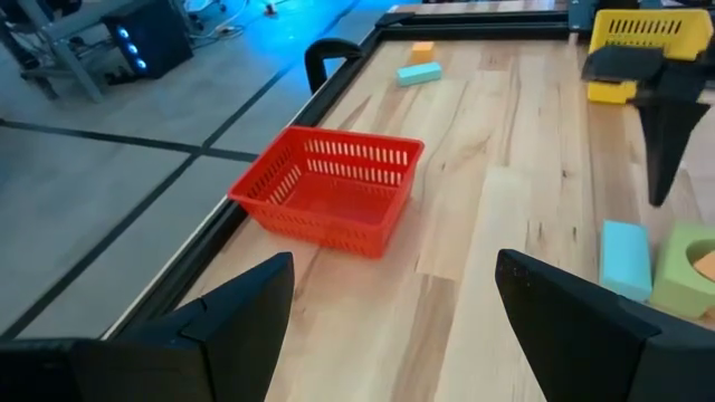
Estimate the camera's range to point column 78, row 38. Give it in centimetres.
299 centimetres
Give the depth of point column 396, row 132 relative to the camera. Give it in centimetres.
45 centimetres
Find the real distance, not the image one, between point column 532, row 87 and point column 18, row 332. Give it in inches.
75 inches
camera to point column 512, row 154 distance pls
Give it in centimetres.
39 centimetres
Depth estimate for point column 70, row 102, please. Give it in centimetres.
291 centimetres
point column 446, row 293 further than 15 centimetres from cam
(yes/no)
Yes
